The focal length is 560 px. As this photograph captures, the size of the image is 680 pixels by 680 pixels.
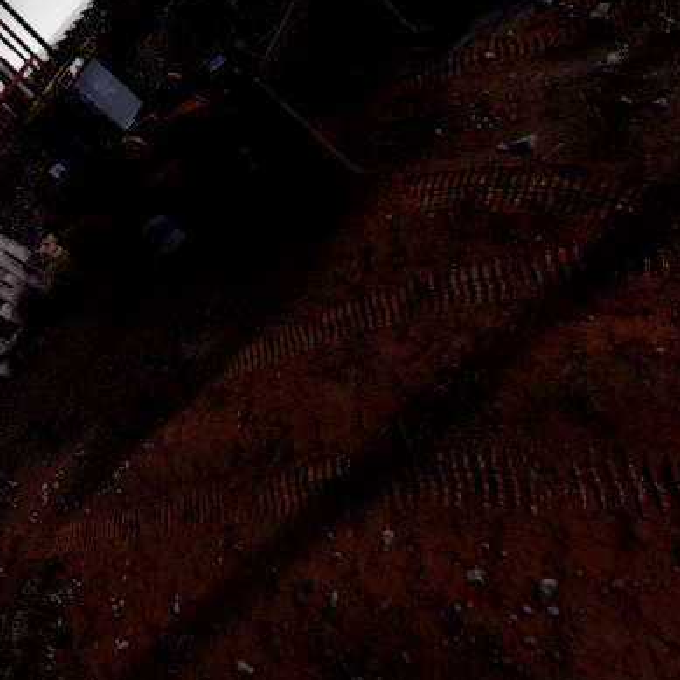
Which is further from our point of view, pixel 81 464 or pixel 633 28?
pixel 81 464

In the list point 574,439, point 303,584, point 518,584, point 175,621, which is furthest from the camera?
point 175,621

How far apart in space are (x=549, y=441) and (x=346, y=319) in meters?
3.70

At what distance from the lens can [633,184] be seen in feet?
22.6

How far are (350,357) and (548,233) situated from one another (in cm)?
283

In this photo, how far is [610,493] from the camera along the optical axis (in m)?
4.94

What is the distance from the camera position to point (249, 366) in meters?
9.26

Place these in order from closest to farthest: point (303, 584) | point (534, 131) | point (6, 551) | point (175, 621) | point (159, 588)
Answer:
point (303, 584), point (175, 621), point (159, 588), point (534, 131), point (6, 551)

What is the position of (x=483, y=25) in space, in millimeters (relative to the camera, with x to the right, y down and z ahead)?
(2461, -5511, 11228)

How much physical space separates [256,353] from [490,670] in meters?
6.05

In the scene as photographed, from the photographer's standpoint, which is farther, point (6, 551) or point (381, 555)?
point (6, 551)

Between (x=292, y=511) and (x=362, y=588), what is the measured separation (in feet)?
5.11

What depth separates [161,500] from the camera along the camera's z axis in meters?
8.53

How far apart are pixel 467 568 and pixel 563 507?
3.33 feet

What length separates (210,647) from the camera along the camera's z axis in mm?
6270

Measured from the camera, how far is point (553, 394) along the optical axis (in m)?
5.78

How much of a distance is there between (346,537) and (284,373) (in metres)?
3.19

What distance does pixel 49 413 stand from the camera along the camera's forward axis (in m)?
13.4

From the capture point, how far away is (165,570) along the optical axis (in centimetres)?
752

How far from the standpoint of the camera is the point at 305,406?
7.76 meters

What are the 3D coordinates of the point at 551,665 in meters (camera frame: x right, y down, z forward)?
(1.66, 2.60, 4.34)

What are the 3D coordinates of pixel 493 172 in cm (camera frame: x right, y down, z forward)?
(202, -219, 826)

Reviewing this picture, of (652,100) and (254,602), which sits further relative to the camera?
(652,100)
